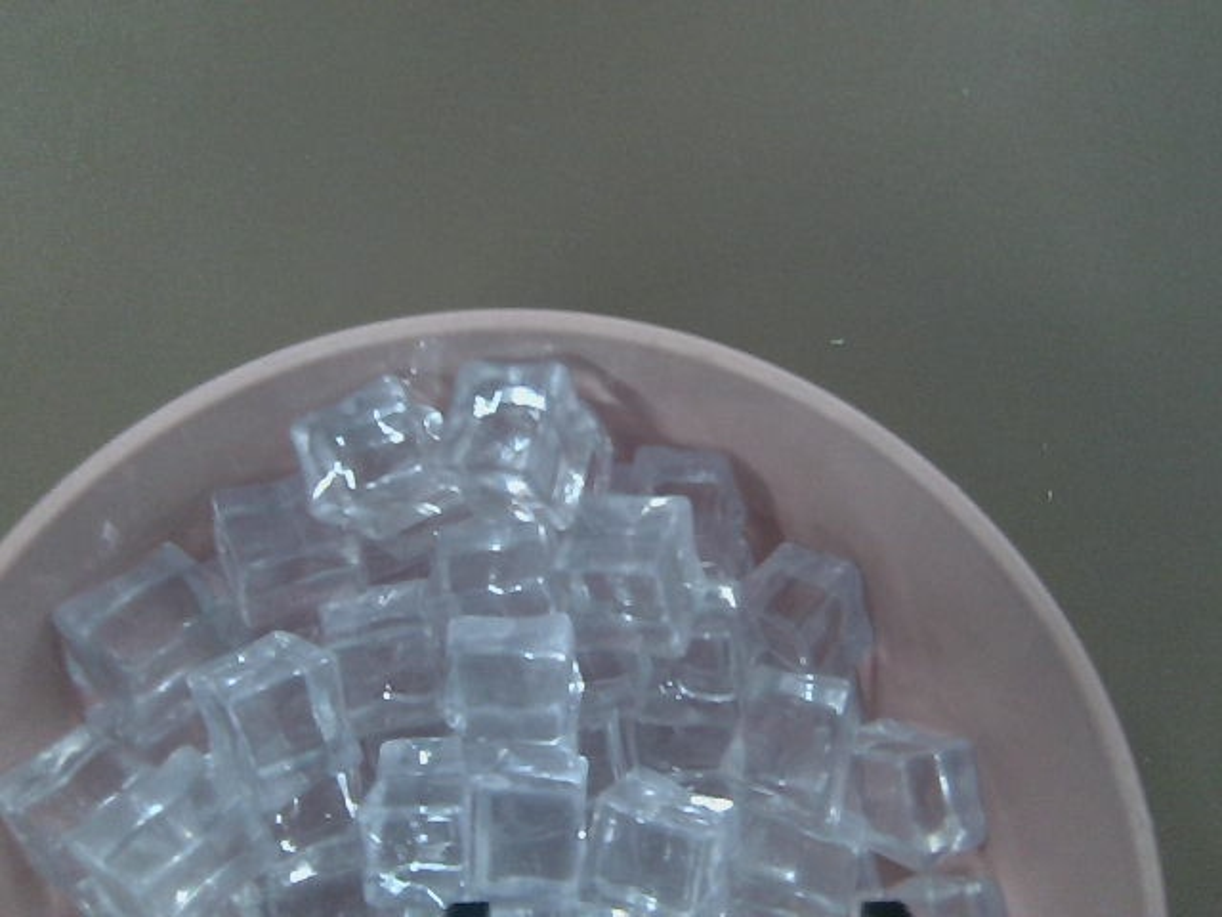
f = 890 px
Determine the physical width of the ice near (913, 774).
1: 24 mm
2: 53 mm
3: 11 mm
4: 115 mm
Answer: 1
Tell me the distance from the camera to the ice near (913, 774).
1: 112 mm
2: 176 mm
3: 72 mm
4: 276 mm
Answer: 2
